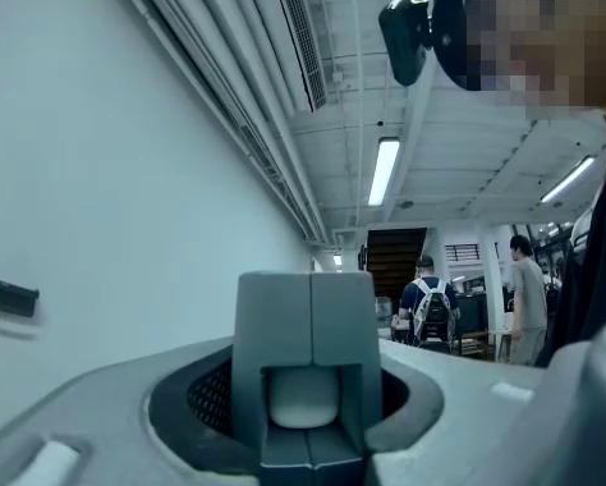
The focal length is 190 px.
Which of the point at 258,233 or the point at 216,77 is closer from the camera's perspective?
the point at 216,77

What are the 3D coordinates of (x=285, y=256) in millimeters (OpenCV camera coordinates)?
(-265, 207, 2938)

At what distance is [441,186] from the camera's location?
2.505m

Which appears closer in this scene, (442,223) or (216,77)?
(216,77)

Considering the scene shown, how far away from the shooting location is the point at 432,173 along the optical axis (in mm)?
2284

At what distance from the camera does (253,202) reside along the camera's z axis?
2.029 m

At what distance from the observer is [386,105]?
58.44 inches

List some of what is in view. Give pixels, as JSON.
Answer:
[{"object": "people", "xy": [431, 306]}]

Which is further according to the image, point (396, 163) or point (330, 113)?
point (396, 163)

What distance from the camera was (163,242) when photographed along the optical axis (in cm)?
93.3

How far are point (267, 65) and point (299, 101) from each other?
39.8cm

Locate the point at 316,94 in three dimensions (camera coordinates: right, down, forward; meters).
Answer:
(0.110, -1.152, 1.261)

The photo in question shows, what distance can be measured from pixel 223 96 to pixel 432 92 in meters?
1.830

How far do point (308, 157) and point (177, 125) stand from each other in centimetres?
157.6

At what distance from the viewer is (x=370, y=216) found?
11.721 feet

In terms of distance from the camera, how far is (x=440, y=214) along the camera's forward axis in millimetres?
3298

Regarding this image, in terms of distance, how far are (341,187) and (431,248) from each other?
7.987 ft

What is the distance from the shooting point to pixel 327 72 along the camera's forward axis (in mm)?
1261
